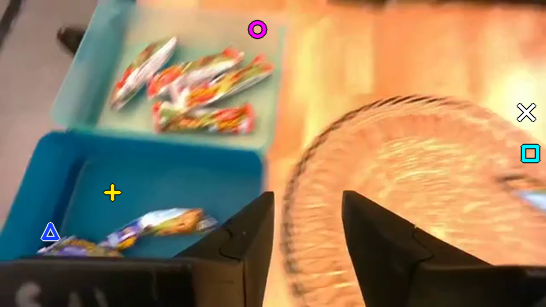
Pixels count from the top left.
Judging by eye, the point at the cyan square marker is 36 cm from the camera.
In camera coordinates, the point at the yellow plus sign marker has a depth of 35 cm.
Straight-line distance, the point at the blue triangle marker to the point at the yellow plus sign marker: 8 cm.
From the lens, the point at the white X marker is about 39 cm away.
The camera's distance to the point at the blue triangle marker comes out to 32 cm.
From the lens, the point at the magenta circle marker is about 39 cm away.
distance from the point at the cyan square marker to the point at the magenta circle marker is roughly 40 cm
